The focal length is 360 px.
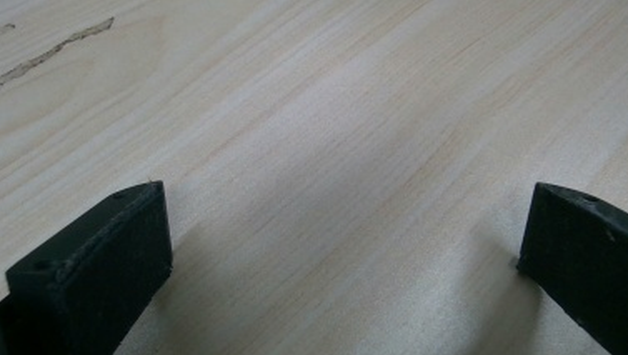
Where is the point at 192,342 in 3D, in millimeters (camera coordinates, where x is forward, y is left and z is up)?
(91, 31, -41)

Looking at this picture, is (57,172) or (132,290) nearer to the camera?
(132,290)

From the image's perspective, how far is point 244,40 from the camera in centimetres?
13.4

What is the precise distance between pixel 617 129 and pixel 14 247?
18.7 centimetres

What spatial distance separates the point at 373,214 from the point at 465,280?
2.9 cm

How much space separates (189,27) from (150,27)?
15 mm

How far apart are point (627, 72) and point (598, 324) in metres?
0.104

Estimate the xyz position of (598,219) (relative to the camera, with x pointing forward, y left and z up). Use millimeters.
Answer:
(64, -51, -7)

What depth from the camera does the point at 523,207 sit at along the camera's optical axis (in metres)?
0.104

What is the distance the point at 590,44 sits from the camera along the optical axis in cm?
13.1

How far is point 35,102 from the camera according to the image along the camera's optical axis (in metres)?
0.124

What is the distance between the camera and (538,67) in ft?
0.416

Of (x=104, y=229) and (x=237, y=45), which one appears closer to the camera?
(x=104, y=229)

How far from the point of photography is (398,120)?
11.8 centimetres

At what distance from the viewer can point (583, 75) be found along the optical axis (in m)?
0.125

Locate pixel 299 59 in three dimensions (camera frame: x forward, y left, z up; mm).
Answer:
(131, 5, 43)

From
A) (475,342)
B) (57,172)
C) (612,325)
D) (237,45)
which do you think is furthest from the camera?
(237,45)

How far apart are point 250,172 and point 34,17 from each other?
11.2 cm

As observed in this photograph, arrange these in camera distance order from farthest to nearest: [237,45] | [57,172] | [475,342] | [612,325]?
1. [237,45]
2. [57,172]
3. [475,342]
4. [612,325]

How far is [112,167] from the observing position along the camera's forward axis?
0.113m

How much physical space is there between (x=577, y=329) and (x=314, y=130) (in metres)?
0.089

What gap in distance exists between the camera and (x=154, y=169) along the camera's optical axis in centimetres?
11.2

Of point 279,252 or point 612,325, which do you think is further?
point 279,252
